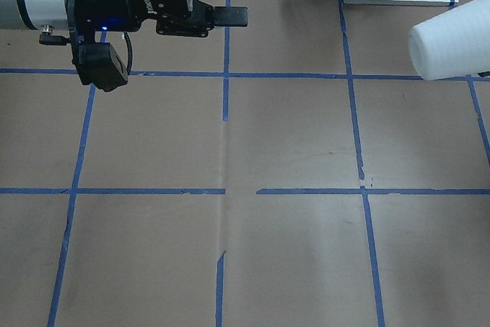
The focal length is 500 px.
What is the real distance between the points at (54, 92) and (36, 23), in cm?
46.7
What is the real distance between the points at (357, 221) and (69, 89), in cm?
57.4
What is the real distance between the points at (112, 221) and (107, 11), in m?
0.442
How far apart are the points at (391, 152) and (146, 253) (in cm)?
45.4
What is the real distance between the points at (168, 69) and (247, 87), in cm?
15.7
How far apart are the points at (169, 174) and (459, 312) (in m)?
0.513
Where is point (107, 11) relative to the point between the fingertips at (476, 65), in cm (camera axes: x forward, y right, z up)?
-3.8, -37.5, 4.9
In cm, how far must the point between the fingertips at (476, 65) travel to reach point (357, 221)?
38.6
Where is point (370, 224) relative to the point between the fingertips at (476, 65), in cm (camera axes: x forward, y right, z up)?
30.8, -4.6, -23.4
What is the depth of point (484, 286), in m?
0.795
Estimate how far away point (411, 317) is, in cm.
76.6
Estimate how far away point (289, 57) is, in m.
0.998
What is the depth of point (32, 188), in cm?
83.8
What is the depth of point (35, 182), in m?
0.841
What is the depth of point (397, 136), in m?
0.919
